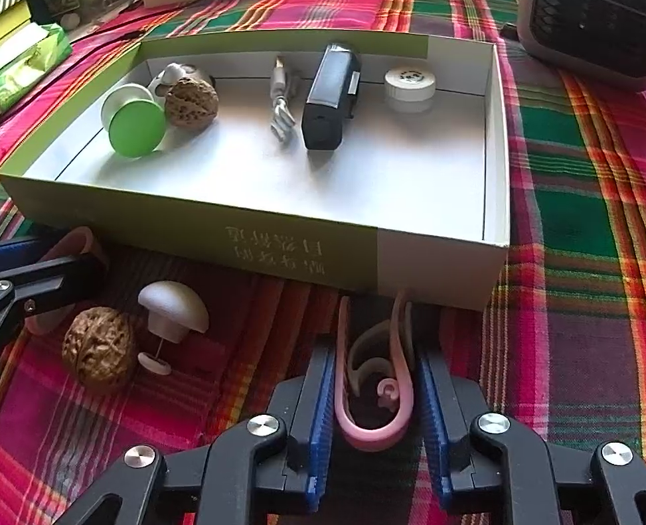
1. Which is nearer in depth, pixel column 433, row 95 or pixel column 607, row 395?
Pixel column 607, row 395
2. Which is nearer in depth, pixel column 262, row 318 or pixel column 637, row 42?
Pixel column 262, row 318
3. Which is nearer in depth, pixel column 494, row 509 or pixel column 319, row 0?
Pixel column 494, row 509
